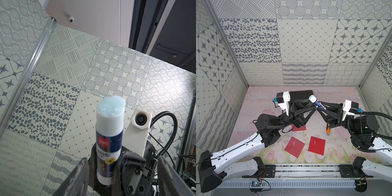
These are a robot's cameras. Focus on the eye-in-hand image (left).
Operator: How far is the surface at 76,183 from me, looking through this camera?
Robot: Estimated at 7.6 centimetres.
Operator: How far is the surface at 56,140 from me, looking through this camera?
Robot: Estimated at 73.2 centimetres.
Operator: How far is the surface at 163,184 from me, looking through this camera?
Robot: Estimated at 7.4 centimetres.
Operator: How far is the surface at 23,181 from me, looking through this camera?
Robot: Estimated at 73.3 centimetres.
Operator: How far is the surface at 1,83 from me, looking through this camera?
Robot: Estimated at 72.3 centimetres.
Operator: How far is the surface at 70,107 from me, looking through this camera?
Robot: Estimated at 74.8 centimetres.
